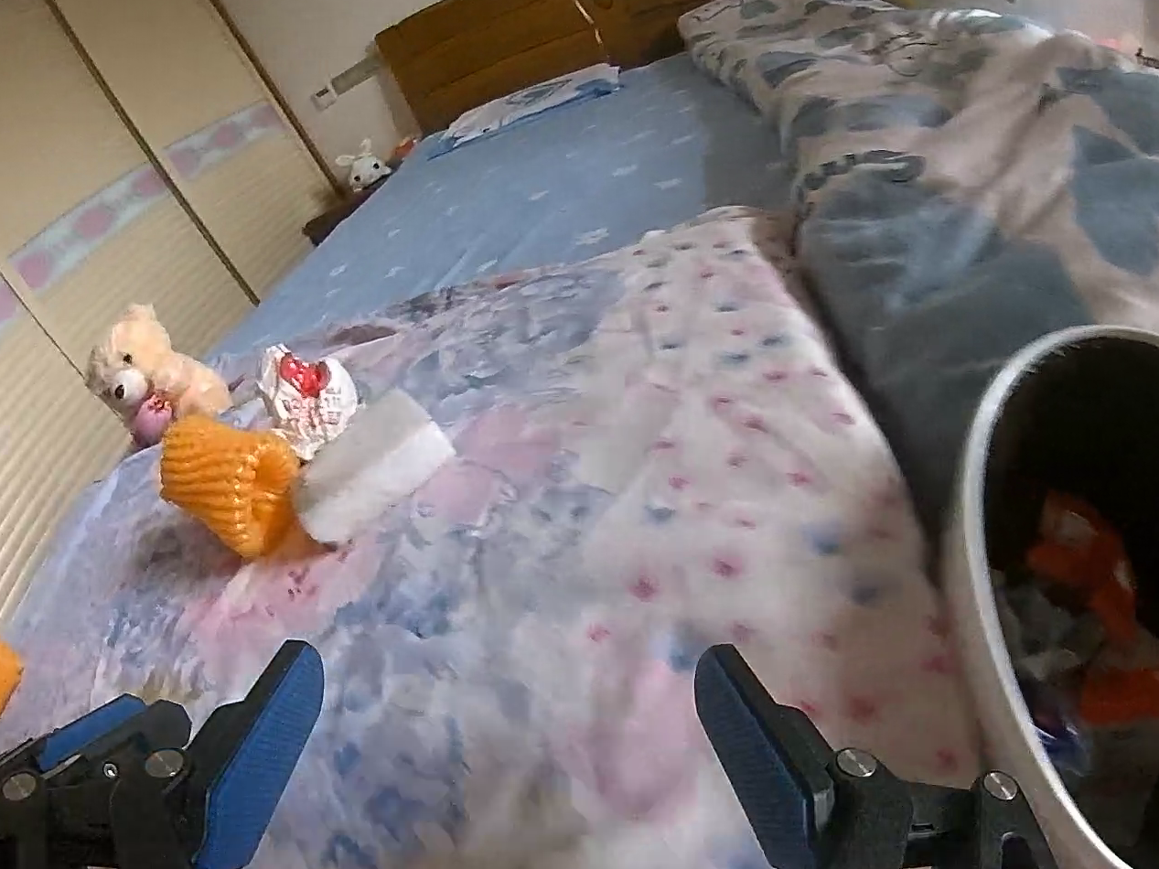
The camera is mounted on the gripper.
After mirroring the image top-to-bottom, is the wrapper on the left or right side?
left
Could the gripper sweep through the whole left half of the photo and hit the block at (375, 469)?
yes
